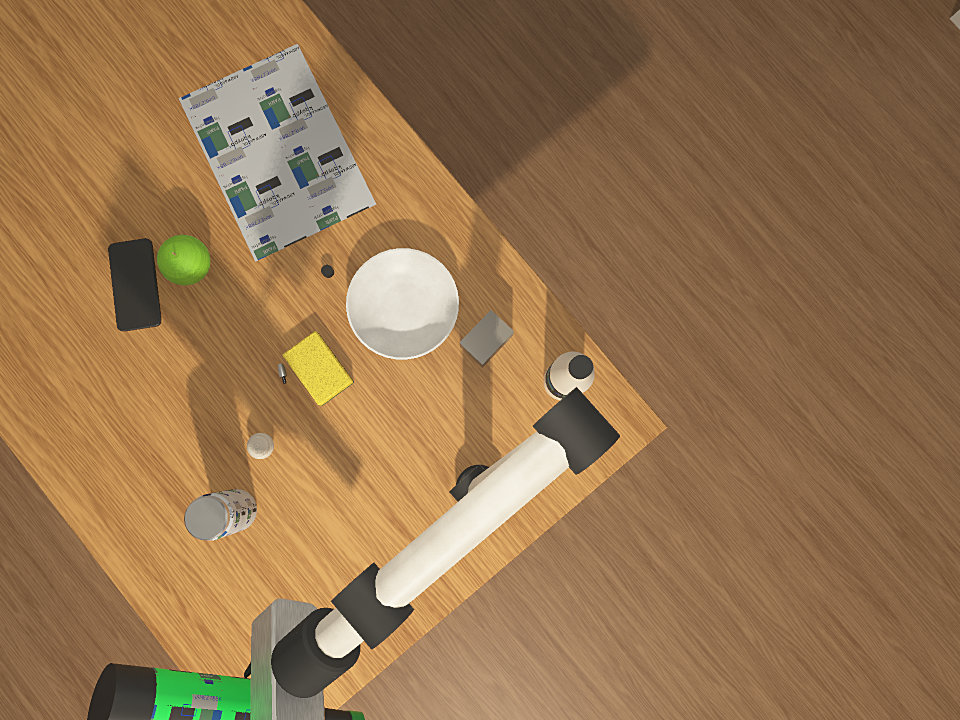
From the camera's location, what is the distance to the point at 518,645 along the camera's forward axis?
6.633 ft

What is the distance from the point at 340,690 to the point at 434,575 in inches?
22.85

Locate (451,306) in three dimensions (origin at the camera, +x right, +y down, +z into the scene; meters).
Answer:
(-0.044, -0.082, 1.251)

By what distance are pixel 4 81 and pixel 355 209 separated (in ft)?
1.985

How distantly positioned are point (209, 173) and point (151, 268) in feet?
0.577

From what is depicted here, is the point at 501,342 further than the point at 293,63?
No

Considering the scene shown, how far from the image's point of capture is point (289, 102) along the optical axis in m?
1.310

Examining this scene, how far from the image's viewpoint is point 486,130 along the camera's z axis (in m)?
2.162

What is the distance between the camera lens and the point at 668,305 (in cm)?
211.3

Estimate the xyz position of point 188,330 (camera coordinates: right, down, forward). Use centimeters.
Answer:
(-45.3, -4.6, 127.0)

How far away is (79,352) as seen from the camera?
4.154ft

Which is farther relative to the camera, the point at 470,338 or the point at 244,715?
the point at 470,338

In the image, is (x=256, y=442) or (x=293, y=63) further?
(x=293, y=63)

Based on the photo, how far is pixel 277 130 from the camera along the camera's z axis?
4.280ft

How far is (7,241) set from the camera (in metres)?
1.284

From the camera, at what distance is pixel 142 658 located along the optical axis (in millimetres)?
2016

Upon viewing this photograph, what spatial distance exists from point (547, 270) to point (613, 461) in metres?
0.954
